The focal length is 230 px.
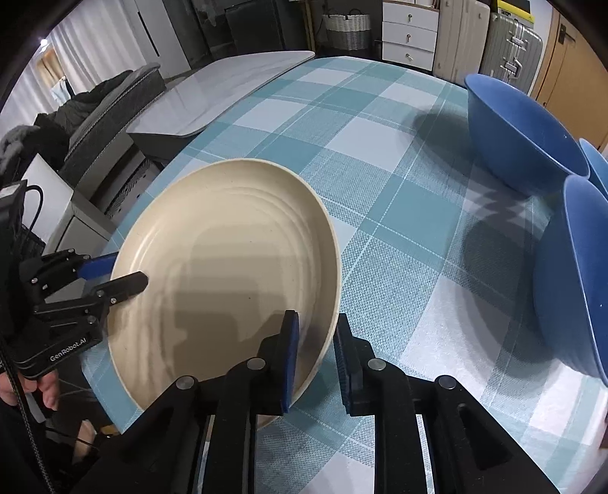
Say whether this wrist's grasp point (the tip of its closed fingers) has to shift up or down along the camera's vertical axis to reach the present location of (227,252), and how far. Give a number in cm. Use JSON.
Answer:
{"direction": "up", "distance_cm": 4.5}

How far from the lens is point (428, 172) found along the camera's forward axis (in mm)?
198

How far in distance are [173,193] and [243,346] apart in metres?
0.14

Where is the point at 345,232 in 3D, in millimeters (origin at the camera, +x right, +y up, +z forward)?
(24, 24, 180)

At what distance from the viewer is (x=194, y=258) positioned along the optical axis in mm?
169

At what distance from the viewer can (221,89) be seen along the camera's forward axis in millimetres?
524

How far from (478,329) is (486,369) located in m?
0.03

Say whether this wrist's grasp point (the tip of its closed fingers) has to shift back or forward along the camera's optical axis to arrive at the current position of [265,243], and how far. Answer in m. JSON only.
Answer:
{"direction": "forward", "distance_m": 0.034}

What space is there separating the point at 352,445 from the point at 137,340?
18.3 centimetres

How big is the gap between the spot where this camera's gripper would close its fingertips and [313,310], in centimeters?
1.2

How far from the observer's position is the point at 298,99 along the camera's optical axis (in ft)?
0.90

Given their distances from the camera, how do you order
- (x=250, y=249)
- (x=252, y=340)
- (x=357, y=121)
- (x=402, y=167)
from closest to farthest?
(x=252, y=340) → (x=250, y=249) → (x=402, y=167) → (x=357, y=121)

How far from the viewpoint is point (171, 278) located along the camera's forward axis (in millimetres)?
166

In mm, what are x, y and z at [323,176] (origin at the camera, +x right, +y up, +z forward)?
(8, 80, 206)

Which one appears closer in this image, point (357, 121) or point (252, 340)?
point (252, 340)

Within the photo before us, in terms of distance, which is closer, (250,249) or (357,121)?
(250,249)

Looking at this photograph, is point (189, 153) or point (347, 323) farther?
point (189, 153)

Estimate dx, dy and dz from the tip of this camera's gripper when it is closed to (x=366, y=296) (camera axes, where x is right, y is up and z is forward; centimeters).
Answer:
(3.5, 1.4, 3.0)

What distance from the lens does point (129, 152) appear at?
1.01 metres

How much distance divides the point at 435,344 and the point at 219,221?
0.613ft

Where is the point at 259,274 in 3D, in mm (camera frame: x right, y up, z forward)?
(-38, -7, 157)

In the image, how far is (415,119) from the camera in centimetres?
23.5

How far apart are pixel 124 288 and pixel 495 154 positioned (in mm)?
344

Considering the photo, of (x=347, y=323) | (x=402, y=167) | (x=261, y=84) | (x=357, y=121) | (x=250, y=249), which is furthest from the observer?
(x=261, y=84)

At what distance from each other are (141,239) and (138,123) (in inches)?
32.52

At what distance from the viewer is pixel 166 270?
16.8 cm

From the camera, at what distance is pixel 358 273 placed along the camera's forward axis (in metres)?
0.17
